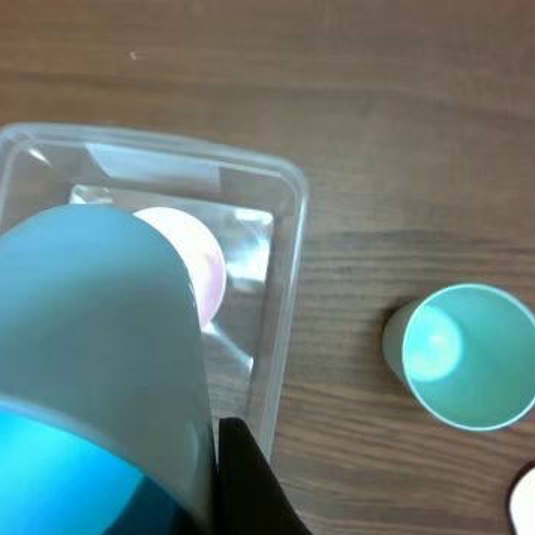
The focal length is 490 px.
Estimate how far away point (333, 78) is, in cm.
35.9
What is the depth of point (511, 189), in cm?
34.0
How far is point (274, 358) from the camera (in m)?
0.258
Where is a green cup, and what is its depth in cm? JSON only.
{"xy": [463, 339], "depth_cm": 33.0}
